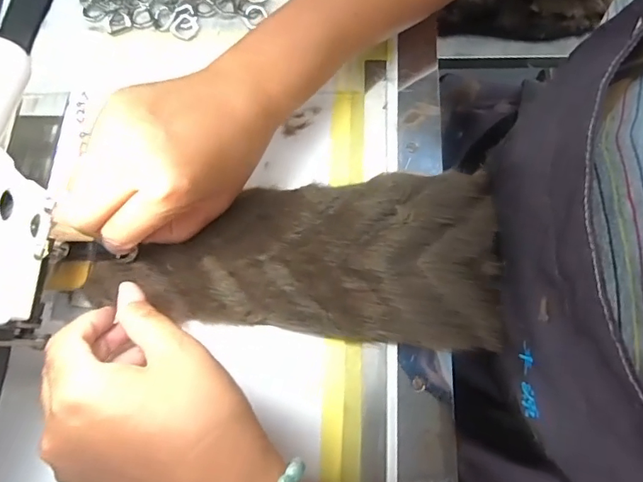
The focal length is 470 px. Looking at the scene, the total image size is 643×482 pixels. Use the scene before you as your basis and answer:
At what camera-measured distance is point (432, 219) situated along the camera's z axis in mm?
305

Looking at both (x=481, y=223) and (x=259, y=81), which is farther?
(x=481, y=223)

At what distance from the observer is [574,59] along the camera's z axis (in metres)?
0.24

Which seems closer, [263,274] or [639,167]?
[639,167]

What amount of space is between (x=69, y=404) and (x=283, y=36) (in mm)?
223

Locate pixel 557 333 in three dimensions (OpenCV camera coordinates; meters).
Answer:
(0.118, 0.045, 0.232)

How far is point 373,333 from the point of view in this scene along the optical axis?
30.0 cm

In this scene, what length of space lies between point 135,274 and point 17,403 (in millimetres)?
112

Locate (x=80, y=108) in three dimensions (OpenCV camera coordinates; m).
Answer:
(-0.180, -0.102, 0.366)

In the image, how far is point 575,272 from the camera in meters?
0.20

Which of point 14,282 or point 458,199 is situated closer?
point 14,282

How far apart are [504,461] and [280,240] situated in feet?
0.98

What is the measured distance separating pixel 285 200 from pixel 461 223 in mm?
119

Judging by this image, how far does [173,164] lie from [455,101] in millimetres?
380

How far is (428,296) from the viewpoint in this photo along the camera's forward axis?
30.2cm

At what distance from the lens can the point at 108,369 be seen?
0.24 metres

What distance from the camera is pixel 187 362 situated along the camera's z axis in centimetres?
24.5

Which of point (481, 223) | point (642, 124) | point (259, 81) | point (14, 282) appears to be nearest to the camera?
point (642, 124)

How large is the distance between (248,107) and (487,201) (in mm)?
171

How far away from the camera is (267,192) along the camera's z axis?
1.069ft

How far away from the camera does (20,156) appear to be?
1.188 ft

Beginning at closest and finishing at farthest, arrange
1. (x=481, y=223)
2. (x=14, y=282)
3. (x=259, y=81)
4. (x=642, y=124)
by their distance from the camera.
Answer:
1. (x=642, y=124)
2. (x=14, y=282)
3. (x=259, y=81)
4. (x=481, y=223)

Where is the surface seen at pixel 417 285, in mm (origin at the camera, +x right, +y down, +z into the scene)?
(63, 28, 303)
